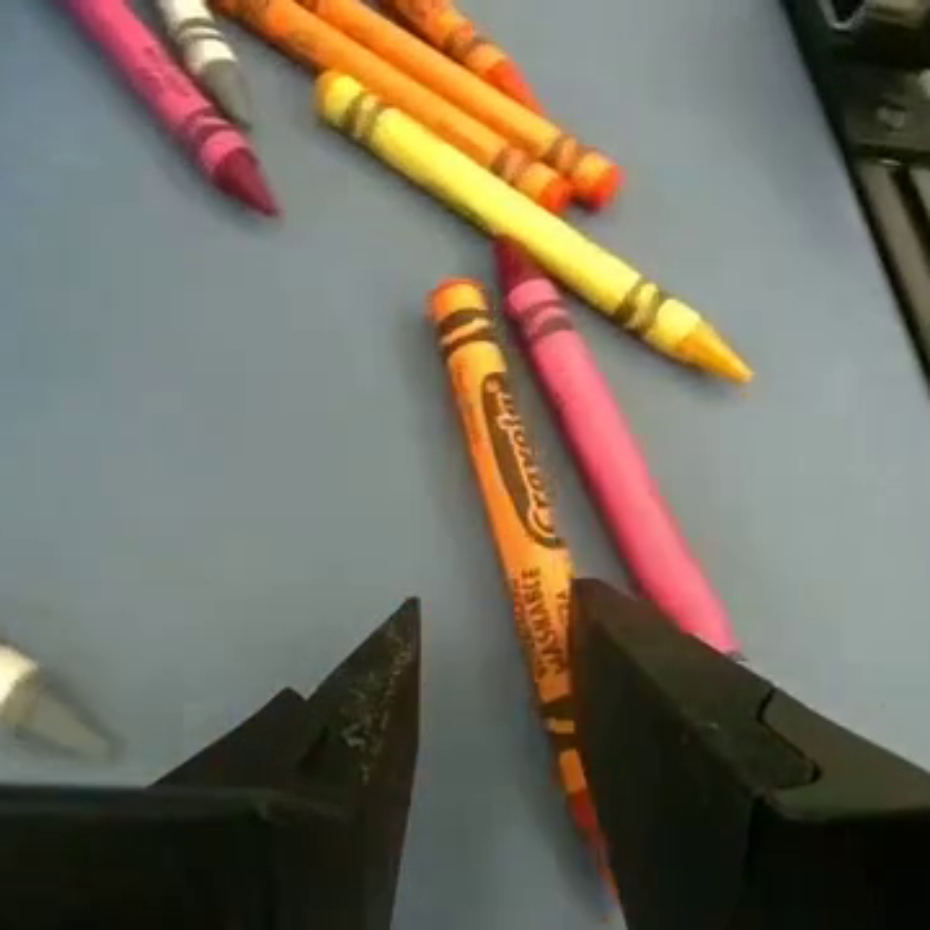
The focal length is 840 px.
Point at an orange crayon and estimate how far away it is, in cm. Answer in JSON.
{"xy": [548, 184], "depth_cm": 14.8}
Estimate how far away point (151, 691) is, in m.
0.106
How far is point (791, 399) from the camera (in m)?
0.145
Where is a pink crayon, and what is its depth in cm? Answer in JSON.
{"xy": [644, 530], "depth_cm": 12.0}
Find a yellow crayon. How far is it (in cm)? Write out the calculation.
Position in the image: (634, 300)
Endpoints: (317, 86), (748, 379)
Size in the image = sqrt((748 - 317)^2 + (379 - 86)^2) = 521 px
Real size ≈ 9.2 cm
Distance from the camera = focal length * real size / size in the image = 840 * 9.2 / 521 = 14.8 cm
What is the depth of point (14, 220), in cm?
13.5
